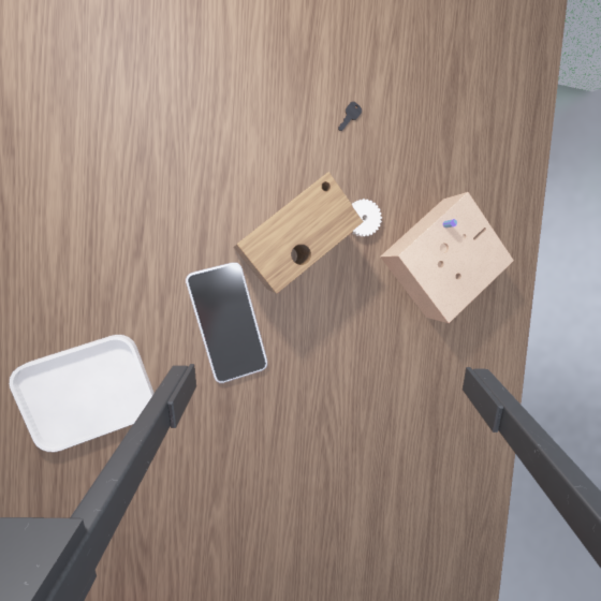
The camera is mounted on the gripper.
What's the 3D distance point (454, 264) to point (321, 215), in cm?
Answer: approximately 19.6 cm
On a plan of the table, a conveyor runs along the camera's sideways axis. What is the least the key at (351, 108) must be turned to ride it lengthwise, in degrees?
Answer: approximately 52 degrees
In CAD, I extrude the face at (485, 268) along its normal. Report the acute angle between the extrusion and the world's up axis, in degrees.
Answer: approximately 0 degrees
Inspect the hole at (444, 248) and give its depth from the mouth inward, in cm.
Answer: approximately 0.5 cm
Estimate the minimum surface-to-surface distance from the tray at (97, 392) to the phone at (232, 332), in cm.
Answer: approximately 7.6 cm
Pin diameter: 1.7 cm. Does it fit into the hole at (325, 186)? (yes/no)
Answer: no
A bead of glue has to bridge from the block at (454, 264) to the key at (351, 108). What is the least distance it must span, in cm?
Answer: approximately 16.2 cm
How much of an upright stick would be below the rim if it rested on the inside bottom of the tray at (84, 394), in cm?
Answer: approximately 1.1 cm
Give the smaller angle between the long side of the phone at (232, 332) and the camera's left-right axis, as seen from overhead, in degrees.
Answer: approximately 76 degrees
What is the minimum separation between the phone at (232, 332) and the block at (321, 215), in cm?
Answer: approximately 0.8 cm
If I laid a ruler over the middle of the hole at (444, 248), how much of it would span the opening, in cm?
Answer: approximately 1.3 cm
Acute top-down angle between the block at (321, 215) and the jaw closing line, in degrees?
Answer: approximately 39 degrees
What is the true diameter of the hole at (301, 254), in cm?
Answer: approximately 2.4 cm
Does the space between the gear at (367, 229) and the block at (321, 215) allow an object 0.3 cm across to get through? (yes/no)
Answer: yes
